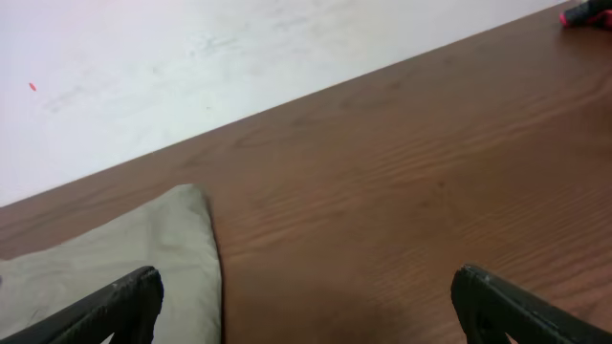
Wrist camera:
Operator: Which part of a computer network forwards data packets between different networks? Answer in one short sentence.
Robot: A router forwards data packets between different networks.
Operator: Let me know the depth of the spot at pixel (144, 248).
Robot: ~331 millimetres
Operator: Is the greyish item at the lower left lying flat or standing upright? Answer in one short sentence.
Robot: It is lying flat.
Operator: How much is the distance from the surface at (532, 252) to the spot at pixel (144, 248)?
Robot: ~373 millimetres
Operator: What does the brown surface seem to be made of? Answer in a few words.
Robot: Wood or wood-effect laminate
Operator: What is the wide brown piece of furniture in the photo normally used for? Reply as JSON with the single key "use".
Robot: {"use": "holding things on its flat top while people work or eat"}
